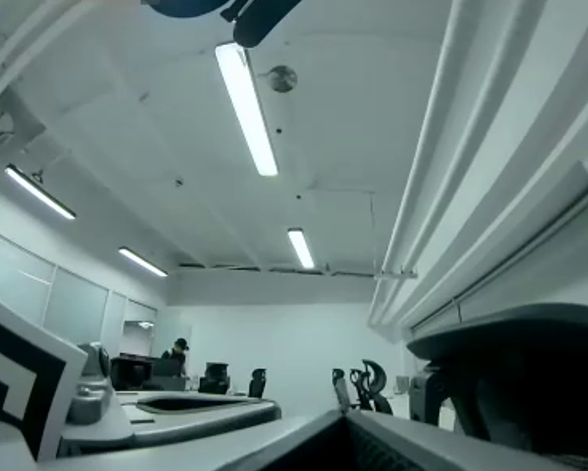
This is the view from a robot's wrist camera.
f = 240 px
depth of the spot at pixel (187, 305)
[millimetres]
Close to 5485 millimetres.
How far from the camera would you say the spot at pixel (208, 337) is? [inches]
Approximately 193.5 inches.
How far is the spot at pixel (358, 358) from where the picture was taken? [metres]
Somewhere near 3.970 metres.
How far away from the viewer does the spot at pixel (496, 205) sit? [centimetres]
Around 106.6 centimetres.
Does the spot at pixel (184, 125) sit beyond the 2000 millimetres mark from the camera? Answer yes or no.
yes
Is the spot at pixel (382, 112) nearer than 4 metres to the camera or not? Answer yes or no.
yes
